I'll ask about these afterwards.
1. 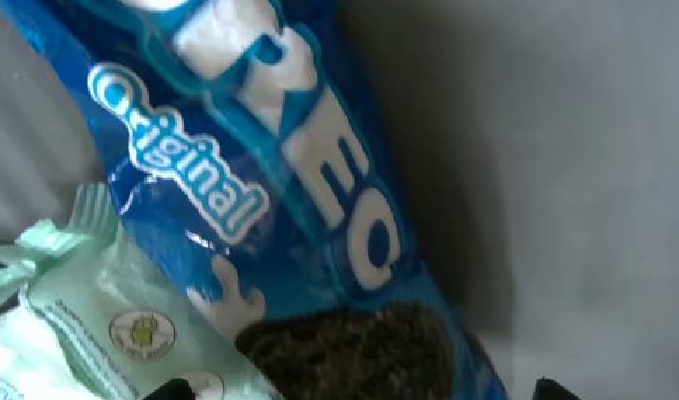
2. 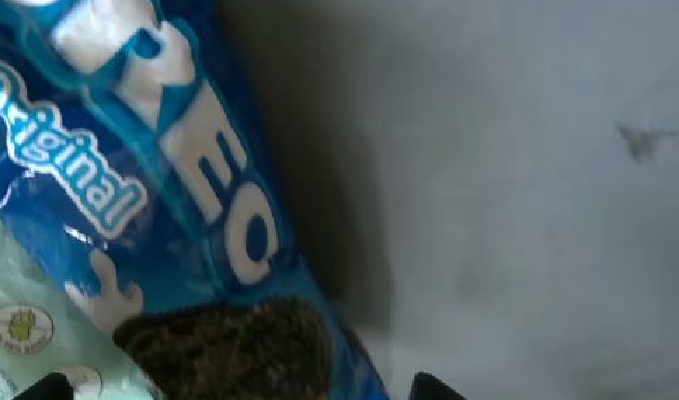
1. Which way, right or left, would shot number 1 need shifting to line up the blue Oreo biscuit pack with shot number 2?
left
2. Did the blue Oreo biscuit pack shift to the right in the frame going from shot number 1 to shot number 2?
no
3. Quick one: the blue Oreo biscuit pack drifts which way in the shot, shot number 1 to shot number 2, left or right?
left
